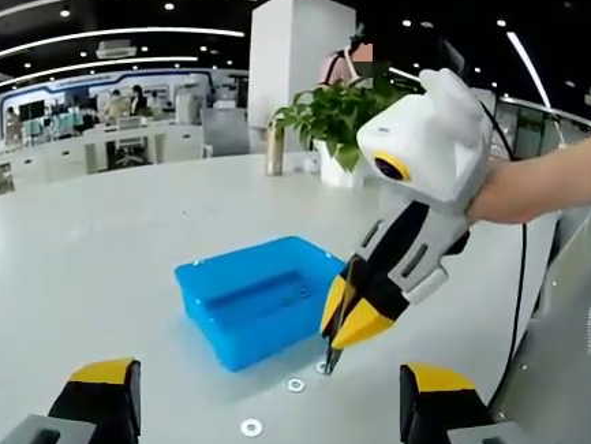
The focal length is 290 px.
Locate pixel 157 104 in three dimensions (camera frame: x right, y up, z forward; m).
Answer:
(-2.425, 2.118, 4.420)

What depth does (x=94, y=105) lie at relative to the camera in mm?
3838

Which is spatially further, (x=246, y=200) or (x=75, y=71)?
(x=75, y=71)

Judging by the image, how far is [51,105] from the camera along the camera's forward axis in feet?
11.262

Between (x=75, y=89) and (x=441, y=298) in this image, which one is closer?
(x=441, y=298)

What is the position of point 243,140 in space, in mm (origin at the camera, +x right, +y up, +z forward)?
(-490, 787, 2659)

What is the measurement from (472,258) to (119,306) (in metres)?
0.569

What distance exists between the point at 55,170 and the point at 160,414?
2526 millimetres

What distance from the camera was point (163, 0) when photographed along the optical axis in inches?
106.78

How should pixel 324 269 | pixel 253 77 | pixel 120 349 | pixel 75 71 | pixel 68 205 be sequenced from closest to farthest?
pixel 120 349 < pixel 324 269 < pixel 68 205 < pixel 253 77 < pixel 75 71

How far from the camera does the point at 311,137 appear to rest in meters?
0.760

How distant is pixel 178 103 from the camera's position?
295.9cm

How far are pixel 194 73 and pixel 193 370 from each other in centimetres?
537.9

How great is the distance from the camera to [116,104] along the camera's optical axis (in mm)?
3826

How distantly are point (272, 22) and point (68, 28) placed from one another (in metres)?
3.184

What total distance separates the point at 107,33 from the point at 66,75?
1.394 metres

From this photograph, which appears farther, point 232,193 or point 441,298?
point 232,193

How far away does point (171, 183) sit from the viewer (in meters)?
0.771

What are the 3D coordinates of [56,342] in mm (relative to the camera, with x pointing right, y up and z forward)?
(-254, -130, 210)

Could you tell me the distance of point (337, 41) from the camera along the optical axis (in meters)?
2.879

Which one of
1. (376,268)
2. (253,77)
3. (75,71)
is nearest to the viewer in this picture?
(376,268)

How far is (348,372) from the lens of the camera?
0.790ft

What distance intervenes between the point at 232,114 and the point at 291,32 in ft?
3.686
